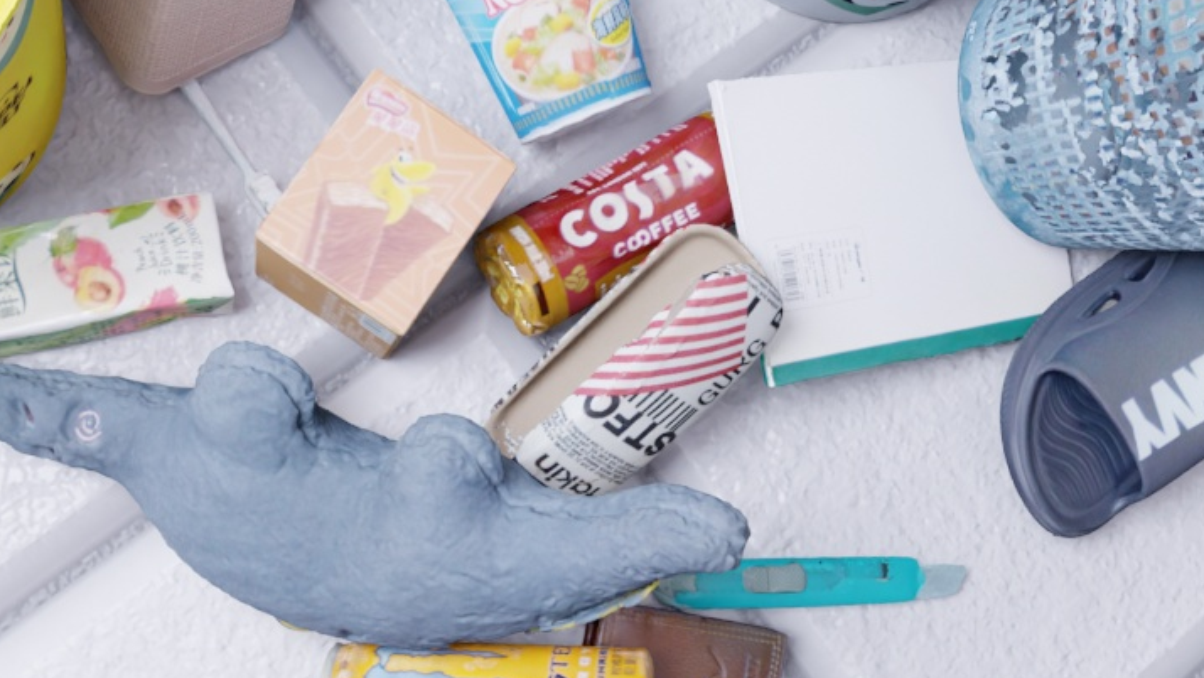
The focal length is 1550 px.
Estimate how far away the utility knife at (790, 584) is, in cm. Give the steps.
Opposite edges: (656, 586), (968, 576)
Physical size parallel to the image plane ≈ 15.7 cm
Size in pixels = √((968 - 656)² + (586 - 576)²) = 312 px
Distance = focal length × physical size / size in pixels = 1550 × 15.7 / 312 = 78.0 cm
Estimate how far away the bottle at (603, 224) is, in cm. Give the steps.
Opposite edges: (490, 291), (723, 166)
Physical size parallel to the image plane ≈ 13.0 cm
Size in pixels = √((723 - 490)² + (291 - 166)²) = 264 px
Distance = focal length × physical size / size in pixels = 1550 × 13.0 / 264 = 76.3 cm
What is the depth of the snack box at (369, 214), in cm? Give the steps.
Opposite edges: (446, 114), (310, 311)
Physical size parallel to the image plane ≈ 11.0 cm
Size in pixels = √((446 - 310)² + (311 - 114)²) = 239 px
Distance = focal length × physical size / size in pixels = 1550 × 11.0 / 239 = 71.3 cm
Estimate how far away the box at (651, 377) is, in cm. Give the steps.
Opposite edges: (528, 473), (757, 261)
Physical size parallel to the image plane ≈ 14.7 cm
Size in pixels = √((757 - 528)² + (473 - 261)²) = 312 px
Distance = focal length × physical size / size in pixels = 1550 × 14.7 / 312 = 73.0 cm
